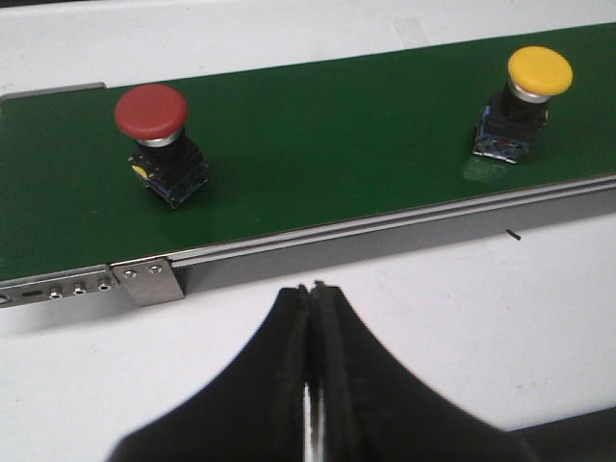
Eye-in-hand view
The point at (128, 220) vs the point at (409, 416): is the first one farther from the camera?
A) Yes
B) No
A) Yes
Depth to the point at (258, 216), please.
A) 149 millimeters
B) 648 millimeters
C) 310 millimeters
C) 310 millimeters
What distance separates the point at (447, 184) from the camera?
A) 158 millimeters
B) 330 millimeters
B) 330 millimeters
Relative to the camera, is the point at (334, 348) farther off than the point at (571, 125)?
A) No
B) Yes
A) No
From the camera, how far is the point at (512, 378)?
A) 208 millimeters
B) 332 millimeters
B) 332 millimeters
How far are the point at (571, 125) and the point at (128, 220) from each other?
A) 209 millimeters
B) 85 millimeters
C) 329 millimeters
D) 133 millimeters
C) 329 millimeters
